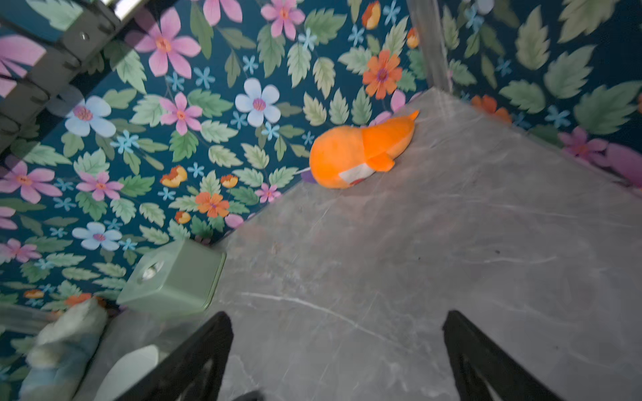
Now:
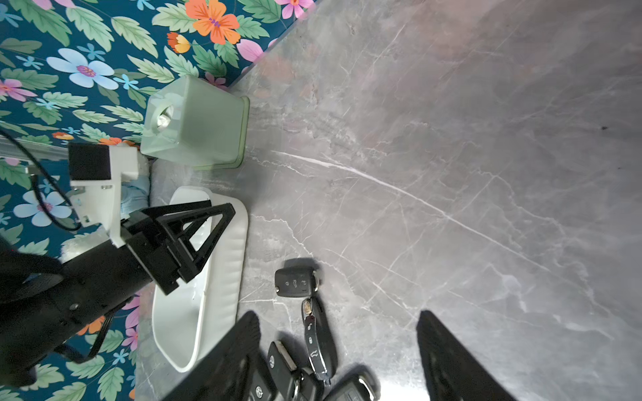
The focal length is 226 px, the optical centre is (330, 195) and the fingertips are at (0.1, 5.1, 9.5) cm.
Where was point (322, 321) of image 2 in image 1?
out of view
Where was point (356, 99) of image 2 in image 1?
[301, 250]
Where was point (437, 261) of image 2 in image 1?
[352, 364]
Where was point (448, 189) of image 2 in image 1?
[354, 305]
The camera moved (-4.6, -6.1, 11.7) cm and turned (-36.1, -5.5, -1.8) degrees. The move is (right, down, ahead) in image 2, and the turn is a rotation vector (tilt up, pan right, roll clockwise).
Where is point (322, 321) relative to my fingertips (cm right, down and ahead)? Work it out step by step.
Same point in image 1: out of view, so can't triangulate
Depth by eye: about 26.0 cm
Right of the camera: about -0.9 cm
Down from the camera: about 13.6 cm
From the fingertips = (right, down, depth) - fingertips = (-0.9, 13.6, 26.0) - (0.1, 5.1, 9.5) = (-1.0, 8.5, 16.5) cm
Between the fingers? no
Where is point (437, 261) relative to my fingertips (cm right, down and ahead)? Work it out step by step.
Same point in image 1: (352, 364)
Lens distortion: small
With the camera's turn undone = (352, 364) rotated by (36.1, 5.5, 1.8) degrees = (366, 199)
Parallax in x = 366 - 437 = -71 px
Pixels from centre = 366 - 330 = 36 px
Depth = (focal length * move right - pixels from centre * move ahead) / parallax = (226 * (-4.6) - 36 * 11.7) / (-71) = (-1039.6 - 421.2) / (-71) = -1460.8 / (-71) = 20.6 cm
Right of the camera: about 9.8 cm
Down from the camera: about 5.6 cm
From the fingertips = (right, down, depth) - fingertips = (9.8, 5.6, 20.6) - (0.1, 5.1, 9.5) = (9.7, 0.5, 11.1) cm
Between the fingers? no
